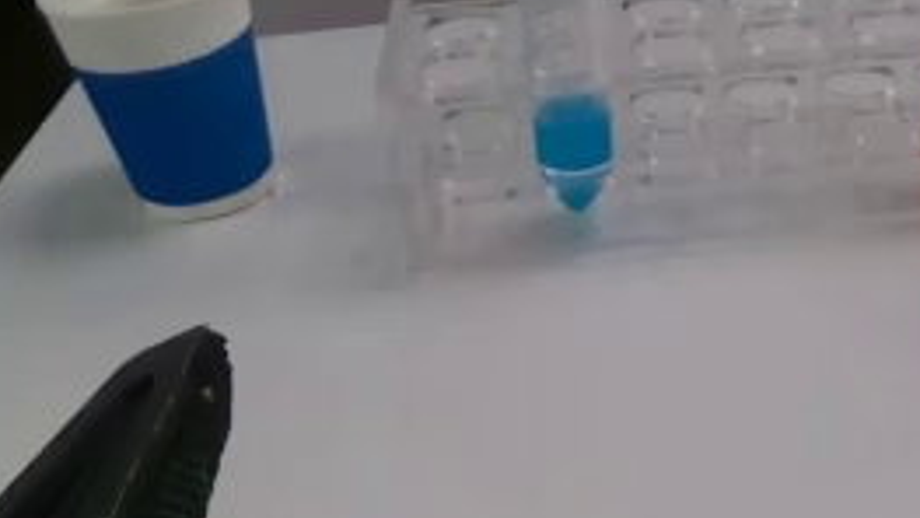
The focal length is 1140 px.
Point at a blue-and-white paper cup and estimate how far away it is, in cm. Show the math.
Pixel: (148, 12)
Edge pixels: (89, 94), (258, 69)
Apparent size = sqrt((258 - 89)**2 + (94 - 69)**2) = 171 px
True size ~ 6.4 cm
Distance = focal length * true size / apparent size = 1140 * 6.4 / 171 = 42.7 cm
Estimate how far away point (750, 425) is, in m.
0.34
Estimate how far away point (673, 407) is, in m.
0.35
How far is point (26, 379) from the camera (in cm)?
39.2
